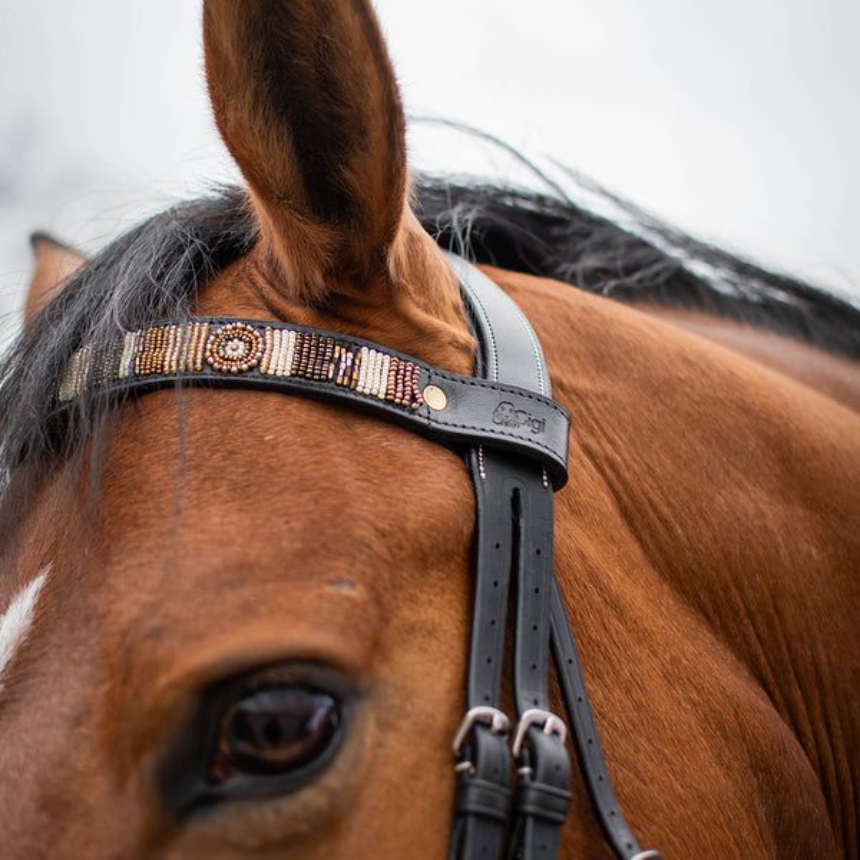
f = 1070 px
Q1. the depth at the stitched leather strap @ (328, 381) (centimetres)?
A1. Roughly 41.2 centimetres

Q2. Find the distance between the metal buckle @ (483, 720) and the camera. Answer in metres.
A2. Roughly 0.376 metres

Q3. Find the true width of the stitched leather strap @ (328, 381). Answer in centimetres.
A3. Roughly 2.6 centimetres

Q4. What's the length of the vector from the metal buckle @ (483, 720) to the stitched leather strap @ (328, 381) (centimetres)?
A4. Roughly 13.9 centimetres

